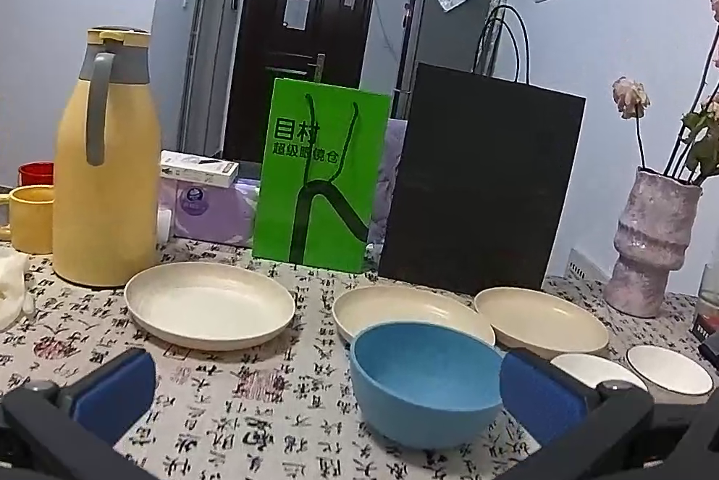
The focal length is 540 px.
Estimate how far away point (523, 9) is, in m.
2.83
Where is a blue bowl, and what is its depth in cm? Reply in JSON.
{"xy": [426, 383], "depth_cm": 53.0}
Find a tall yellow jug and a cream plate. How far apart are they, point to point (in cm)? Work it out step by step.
Tall yellow jug: at (108, 143), depth ~ 60.8 cm
Cream plate: at (213, 307), depth ~ 66.9 cm
Gap in the image plane ~ 23.4 cm
Depth gap = 66.9 - 60.8 = 6.1 cm
Straight-line distance = sqrt(gap in the image plane**2 + depth gap**2) = sqrt(23.4**2 + 6.1**2) = 24.2 cm
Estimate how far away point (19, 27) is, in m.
2.83
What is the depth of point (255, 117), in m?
5.32
